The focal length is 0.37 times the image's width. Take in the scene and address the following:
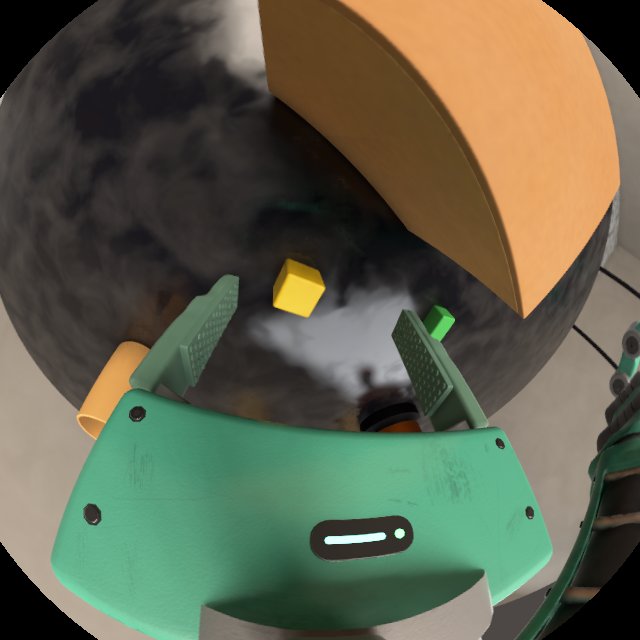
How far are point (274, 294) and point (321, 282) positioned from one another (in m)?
0.034

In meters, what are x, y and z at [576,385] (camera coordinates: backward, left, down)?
(-1.383, -2.829, 0.722)

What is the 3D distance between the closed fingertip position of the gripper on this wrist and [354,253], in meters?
0.053

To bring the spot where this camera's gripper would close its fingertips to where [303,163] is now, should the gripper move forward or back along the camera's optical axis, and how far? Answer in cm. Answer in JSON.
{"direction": "back", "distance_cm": 2.2}

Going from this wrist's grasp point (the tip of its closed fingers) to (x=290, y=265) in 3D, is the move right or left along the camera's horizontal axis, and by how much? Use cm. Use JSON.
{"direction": "left", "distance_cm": 2.0}

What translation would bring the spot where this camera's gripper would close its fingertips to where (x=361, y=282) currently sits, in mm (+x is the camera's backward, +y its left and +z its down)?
(-38, -33, -22)

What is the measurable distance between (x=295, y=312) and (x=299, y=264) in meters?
0.034

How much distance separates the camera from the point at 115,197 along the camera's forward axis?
0.105 m

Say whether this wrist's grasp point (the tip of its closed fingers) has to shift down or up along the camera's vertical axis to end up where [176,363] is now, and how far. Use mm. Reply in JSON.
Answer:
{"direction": "down", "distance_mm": 23}

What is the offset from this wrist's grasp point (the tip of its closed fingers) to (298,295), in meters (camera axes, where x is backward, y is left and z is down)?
(-0.005, 0.014, -0.008)

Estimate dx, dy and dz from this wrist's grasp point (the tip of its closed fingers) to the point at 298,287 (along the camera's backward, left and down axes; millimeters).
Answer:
(-1, 14, -13)

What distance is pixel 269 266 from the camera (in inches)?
6.44

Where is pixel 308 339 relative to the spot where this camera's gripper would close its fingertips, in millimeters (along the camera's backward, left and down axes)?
(-66, 11, 25)

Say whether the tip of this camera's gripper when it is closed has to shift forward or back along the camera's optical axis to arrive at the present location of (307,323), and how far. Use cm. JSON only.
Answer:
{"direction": "forward", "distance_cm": 5.4}

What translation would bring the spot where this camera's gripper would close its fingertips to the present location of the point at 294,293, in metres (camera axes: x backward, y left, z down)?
(-0.003, 0.017, -0.009)

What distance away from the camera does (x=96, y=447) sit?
26 millimetres

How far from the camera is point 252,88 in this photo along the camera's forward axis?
3.41 inches

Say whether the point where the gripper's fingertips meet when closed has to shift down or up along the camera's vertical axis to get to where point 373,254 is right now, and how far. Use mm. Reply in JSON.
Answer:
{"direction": "up", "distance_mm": 42}

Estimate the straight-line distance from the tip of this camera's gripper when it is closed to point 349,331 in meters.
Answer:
0.075

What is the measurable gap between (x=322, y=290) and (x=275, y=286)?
36mm
